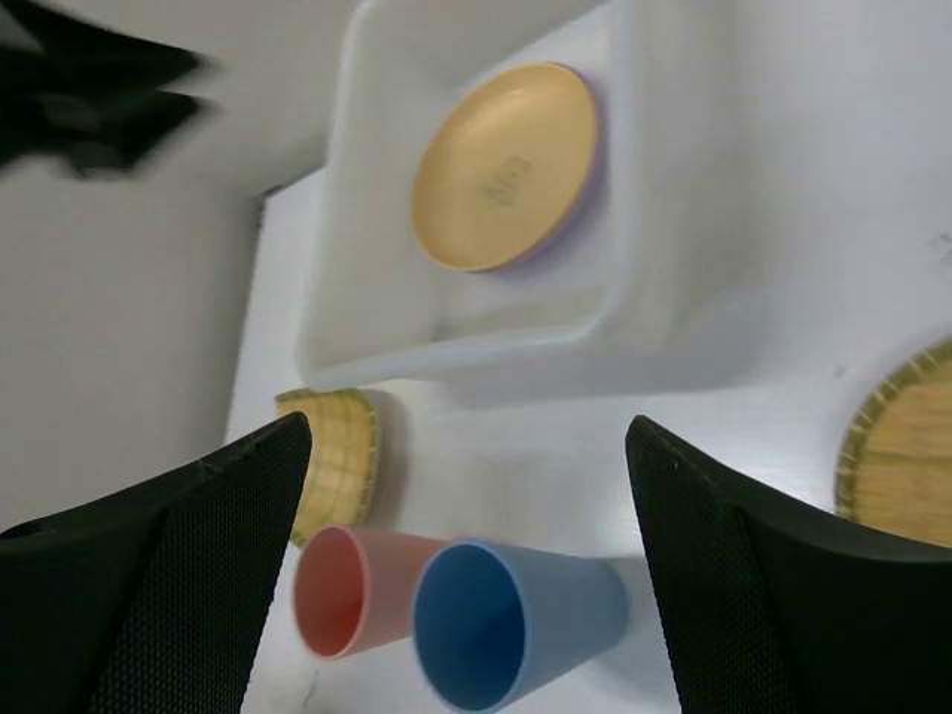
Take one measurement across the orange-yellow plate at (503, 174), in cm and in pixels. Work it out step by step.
Physical span ≈ 19.7 cm
Opposite edges: (426, 250), (588, 88)
Apparent span = √((588 − 426)² + (250 − 88)²) = 229 px
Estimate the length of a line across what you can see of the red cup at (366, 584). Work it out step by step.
Physical span ≈ 7.6 cm
Opposite edges: (355, 652), (375, 531)
Apparent span = √((375 − 355)² + (652 − 531)²) = 123 px
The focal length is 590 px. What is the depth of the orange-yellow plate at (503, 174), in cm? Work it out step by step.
Depth = focal length × physical span / apparent span = 590 × 19.7 / 229 = 50.8 cm
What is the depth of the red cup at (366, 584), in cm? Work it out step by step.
Depth = focal length × physical span / apparent span = 590 × 7.6 / 123 = 36.5 cm
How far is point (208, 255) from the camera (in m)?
0.890
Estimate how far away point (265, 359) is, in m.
0.790
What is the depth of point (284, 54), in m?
0.644
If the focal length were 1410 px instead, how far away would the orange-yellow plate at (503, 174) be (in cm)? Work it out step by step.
Depth = focal length × physical span / apparent span = 1410 × 19.7 / 229 = 121.3 cm
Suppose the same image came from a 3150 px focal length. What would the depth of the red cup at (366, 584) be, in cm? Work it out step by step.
Depth = focal length × physical span / apparent span = 3150 × 7.6 / 123 = 194.6 cm
